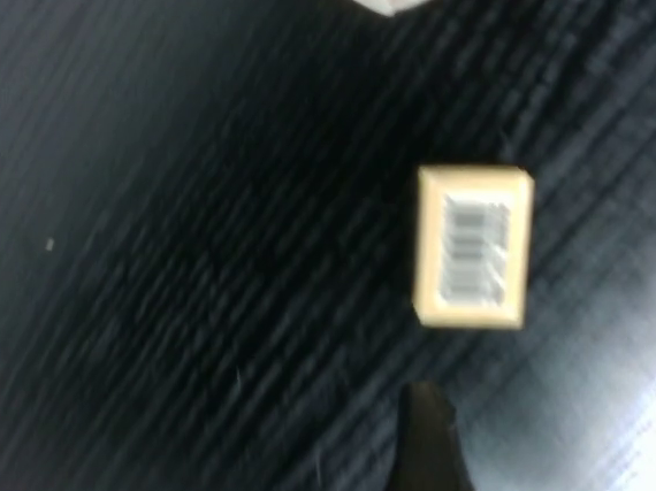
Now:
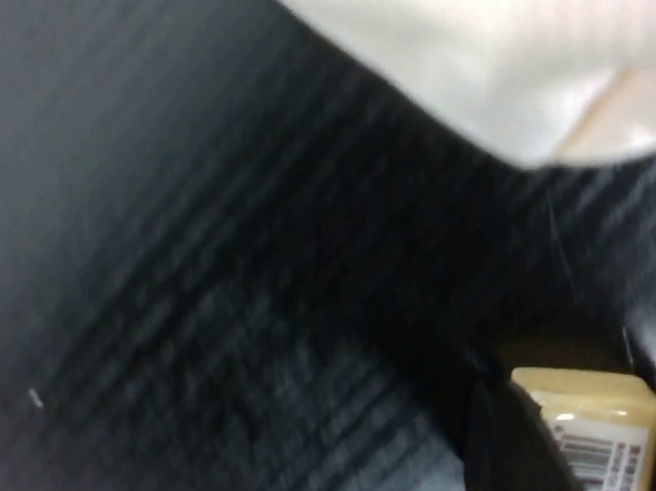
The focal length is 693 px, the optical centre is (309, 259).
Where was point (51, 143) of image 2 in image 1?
[42, 63]
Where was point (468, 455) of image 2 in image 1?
on the gripper
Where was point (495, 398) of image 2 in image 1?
on the gripper
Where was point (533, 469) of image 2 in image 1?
on the gripper
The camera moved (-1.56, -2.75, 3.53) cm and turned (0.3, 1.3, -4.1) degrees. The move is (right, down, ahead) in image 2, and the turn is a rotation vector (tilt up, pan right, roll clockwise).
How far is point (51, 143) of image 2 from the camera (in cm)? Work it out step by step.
Same point in image 1: (42, 63)
Lens distortion: small
With the camera's turn undone = (42, 63) rotated by (-0.3, -1.3, 4.1) degrees = (39, 46)
Shift in y = 46 - 143 = -97 px
Pixels from centre = 46 - 259 = -213 px
Depth = (focal length * move down - pixels from centre * move ahead) / shift = (693 * (-2.75) - (-213) * 3.53) / (-97) = (-1905.75 - (-751.89)) / (-97) = -1153.86 / (-97) = 11.9 cm
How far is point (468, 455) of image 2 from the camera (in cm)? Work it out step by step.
Same point in image 1: it moves with the camera, so can't triangulate
Estimated depth: about 11.1 cm
